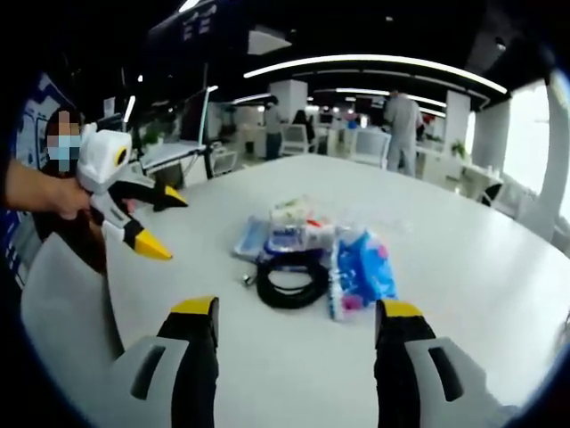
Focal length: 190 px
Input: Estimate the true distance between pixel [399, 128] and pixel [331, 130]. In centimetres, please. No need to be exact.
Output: 173 cm
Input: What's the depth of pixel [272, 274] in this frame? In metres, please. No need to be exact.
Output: 0.30 m
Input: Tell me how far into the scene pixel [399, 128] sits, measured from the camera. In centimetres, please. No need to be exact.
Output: 204 cm
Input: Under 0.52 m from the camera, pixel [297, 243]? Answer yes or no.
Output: yes
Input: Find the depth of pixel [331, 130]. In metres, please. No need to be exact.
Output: 3.54 m
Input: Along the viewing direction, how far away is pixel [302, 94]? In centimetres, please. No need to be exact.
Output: 459 cm
